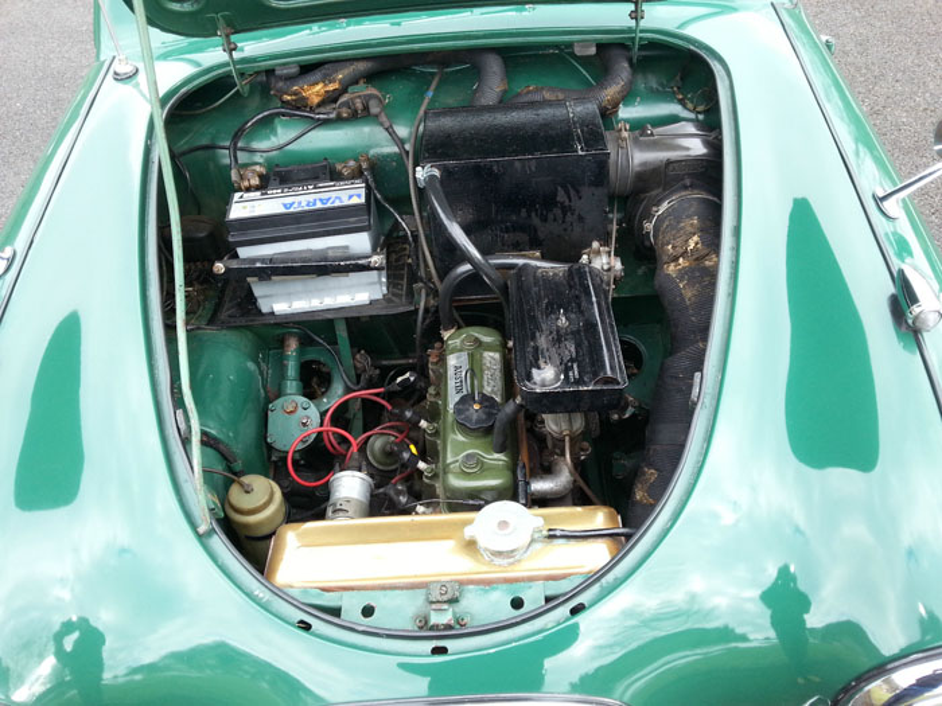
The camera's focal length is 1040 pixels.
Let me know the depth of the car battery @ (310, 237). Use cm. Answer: About 161.3 cm.
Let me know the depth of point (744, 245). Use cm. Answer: About 138.1 cm.
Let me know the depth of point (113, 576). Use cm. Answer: About 122.6 cm.
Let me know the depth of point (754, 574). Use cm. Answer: About 118.6 cm.
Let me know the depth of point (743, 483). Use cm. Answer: About 122.8 cm.
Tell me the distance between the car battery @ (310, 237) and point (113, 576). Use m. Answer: Close to 0.611 m.
